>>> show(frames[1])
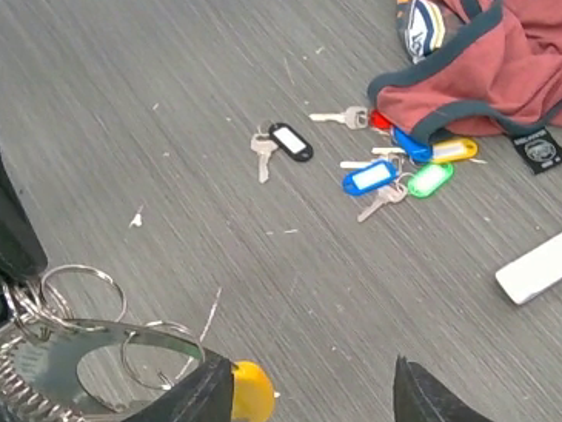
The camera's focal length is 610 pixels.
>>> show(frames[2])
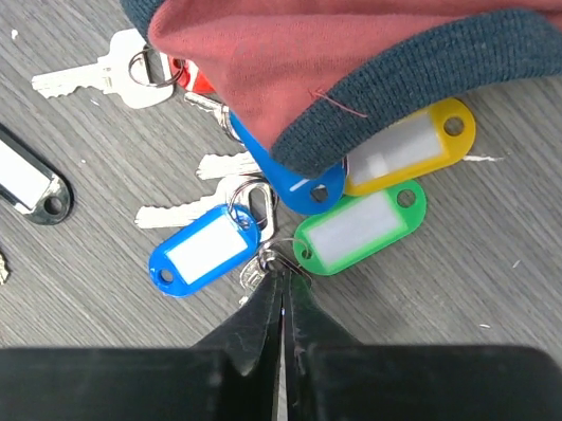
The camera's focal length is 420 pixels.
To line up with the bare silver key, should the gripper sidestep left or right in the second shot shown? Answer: left
